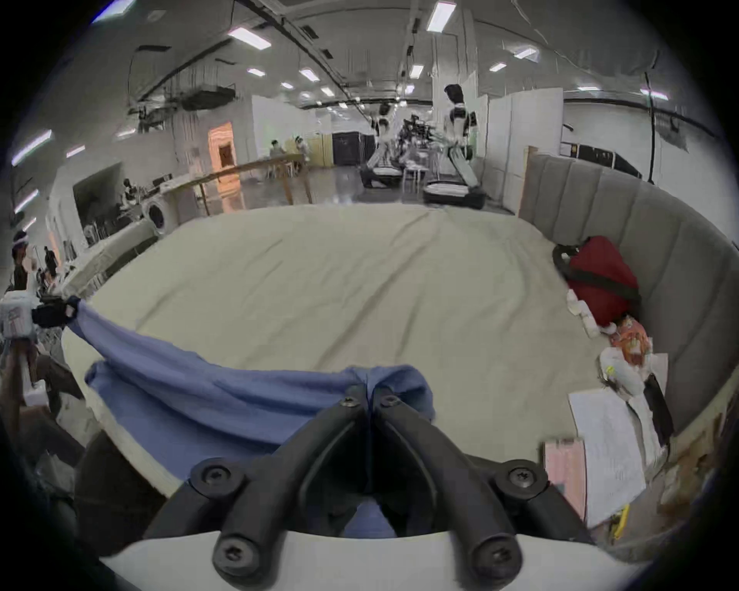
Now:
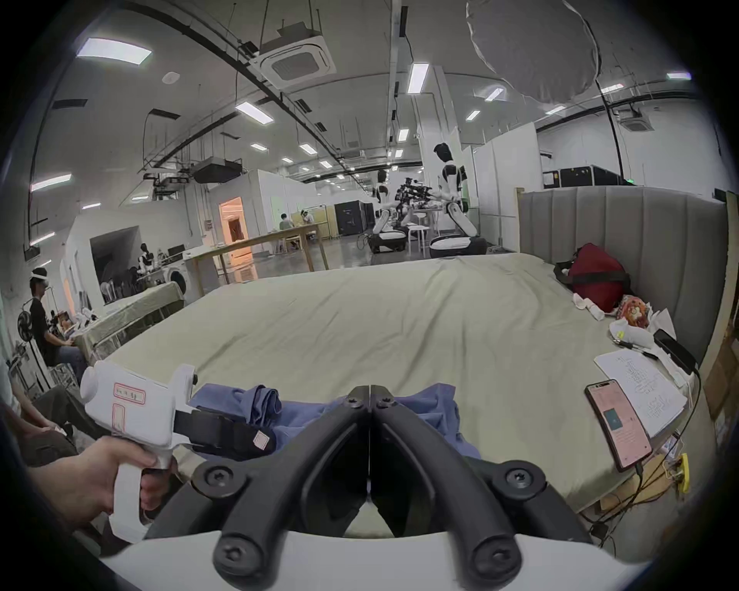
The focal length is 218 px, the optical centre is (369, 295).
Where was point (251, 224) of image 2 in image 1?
[241, 150]
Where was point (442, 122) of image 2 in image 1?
[461, 65]
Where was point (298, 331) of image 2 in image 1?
[236, 283]
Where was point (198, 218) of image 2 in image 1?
[186, 146]
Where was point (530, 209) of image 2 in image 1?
[541, 174]
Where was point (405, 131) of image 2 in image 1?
[420, 67]
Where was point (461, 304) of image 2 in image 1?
[428, 270]
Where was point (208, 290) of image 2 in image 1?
[188, 222]
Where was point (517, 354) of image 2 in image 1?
[475, 364]
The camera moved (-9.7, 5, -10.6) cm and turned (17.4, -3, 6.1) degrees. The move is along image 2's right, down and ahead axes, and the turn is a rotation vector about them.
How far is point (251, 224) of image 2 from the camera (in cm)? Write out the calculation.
In image 1: (241, 150)
Lens distortion: too large to triangulate
Depth by eye ≈ 657.6 cm
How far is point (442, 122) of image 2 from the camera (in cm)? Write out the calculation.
In image 1: (461, 65)
Lens distortion: too large to triangulate
Depth by eye ≈ 450.2 cm
